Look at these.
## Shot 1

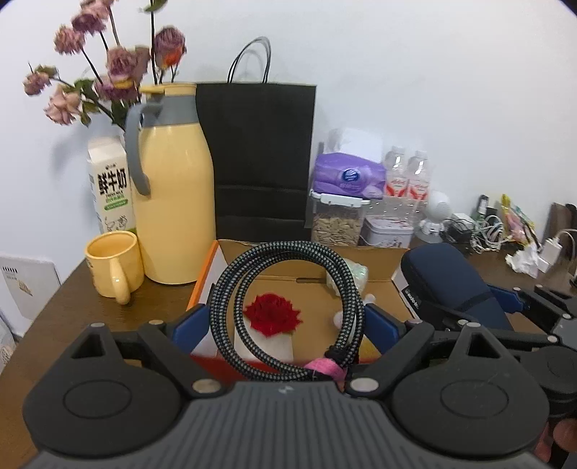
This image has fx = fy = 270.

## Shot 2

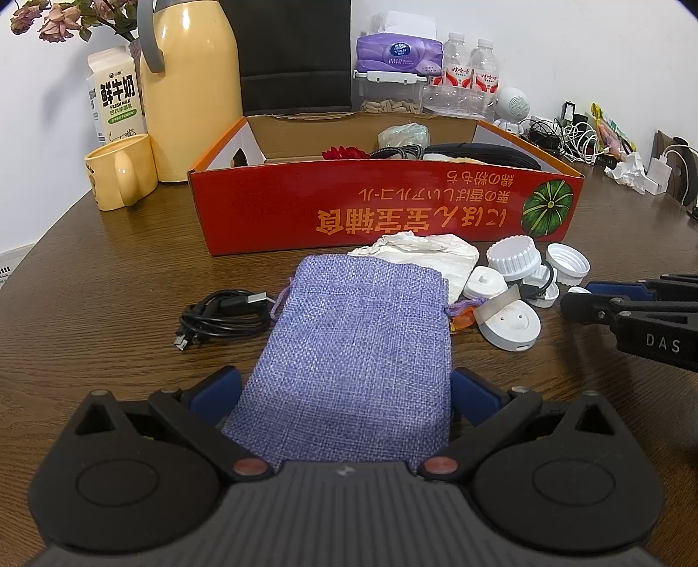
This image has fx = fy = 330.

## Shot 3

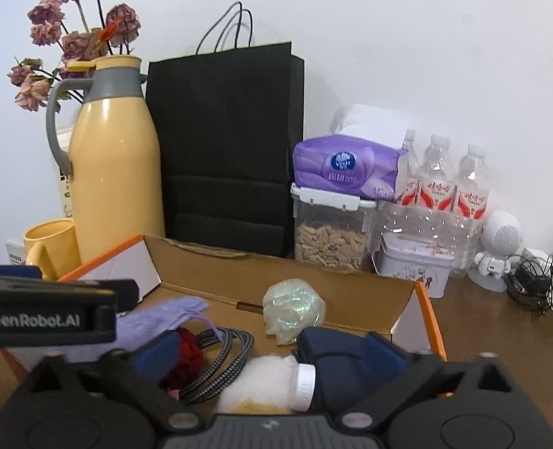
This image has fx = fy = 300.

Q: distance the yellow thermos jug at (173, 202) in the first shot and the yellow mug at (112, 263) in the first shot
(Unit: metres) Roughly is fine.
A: 0.13
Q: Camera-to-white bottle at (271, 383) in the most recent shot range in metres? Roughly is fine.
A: 0.16
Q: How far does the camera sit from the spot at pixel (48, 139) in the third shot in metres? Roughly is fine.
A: 0.28
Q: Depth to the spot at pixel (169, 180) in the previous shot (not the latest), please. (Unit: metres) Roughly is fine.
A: 0.38
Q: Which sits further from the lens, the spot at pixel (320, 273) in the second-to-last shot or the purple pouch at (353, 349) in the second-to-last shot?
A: spot at pixel (320, 273) in the second-to-last shot
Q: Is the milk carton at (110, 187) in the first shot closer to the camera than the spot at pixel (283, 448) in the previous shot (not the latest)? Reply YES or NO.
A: NO
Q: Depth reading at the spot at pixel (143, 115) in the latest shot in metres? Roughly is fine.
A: 0.35
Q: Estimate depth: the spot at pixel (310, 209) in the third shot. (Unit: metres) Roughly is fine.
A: 0.39
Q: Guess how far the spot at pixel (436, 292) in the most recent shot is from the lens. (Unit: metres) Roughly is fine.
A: 0.37
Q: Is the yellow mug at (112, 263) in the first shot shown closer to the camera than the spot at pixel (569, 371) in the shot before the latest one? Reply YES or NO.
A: NO
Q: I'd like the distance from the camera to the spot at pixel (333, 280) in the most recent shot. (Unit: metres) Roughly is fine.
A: 0.29
